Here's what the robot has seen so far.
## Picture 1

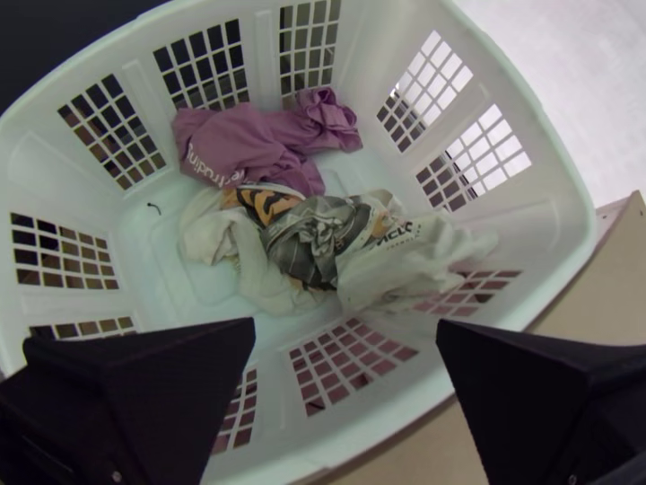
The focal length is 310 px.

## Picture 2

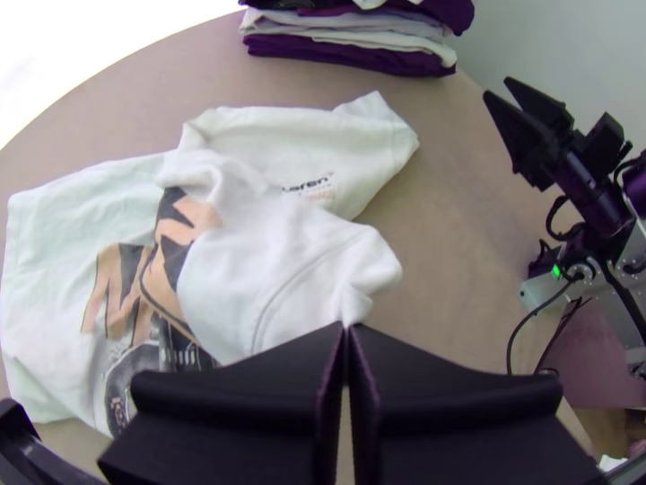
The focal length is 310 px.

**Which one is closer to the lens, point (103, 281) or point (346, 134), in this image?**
point (103, 281)

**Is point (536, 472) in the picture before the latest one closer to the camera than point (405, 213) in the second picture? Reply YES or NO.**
YES

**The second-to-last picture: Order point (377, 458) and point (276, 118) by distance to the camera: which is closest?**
point (377, 458)

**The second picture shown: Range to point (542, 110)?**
26.5cm

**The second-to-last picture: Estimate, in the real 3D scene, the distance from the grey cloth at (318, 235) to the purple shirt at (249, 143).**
15.9cm

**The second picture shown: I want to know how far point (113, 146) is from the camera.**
30.1cm

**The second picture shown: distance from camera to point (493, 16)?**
114.1cm

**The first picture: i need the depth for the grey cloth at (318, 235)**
33.1cm

